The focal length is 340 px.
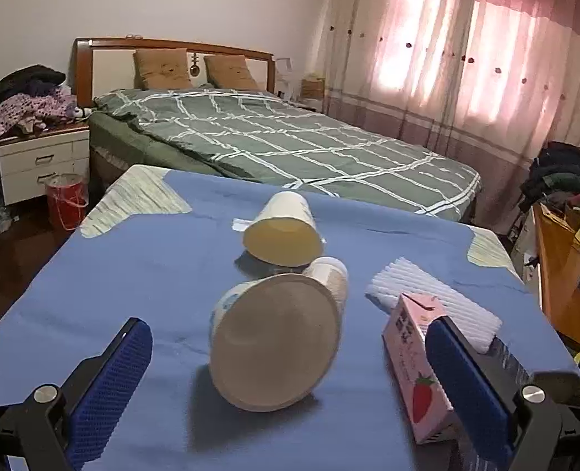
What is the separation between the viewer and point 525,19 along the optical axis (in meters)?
2.03

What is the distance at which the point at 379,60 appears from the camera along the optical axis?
3.07 m

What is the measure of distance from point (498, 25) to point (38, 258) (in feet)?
12.77

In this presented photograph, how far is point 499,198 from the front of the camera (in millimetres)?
2639

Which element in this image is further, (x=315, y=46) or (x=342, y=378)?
(x=315, y=46)

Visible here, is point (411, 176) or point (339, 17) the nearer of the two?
point (411, 176)

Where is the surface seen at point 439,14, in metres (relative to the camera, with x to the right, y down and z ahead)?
(1.463, -2.134, 2.528)

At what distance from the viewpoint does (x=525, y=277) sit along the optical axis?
122.7 cm

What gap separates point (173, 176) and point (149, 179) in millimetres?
38

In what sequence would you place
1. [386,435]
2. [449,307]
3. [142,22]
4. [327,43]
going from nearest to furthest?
[386,435], [449,307], [142,22], [327,43]

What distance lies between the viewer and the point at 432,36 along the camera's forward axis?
8.696ft

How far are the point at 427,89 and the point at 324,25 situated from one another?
1424 millimetres

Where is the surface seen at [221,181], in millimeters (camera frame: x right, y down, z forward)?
(-103, -82, 499)

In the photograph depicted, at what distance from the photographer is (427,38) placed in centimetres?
269.2

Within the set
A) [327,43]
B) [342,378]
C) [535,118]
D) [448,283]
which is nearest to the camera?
[342,378]

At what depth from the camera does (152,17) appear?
6.563 ft

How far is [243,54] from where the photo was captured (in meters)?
2.75

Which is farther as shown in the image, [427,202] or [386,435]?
[427,202]

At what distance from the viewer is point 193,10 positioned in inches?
87.37

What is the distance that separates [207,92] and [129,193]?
207.9 centimetres

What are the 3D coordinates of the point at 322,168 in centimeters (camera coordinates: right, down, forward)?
(13.7, -28.2, 140.0)

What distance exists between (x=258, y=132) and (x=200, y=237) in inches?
59.90

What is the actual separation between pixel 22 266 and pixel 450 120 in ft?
11.33
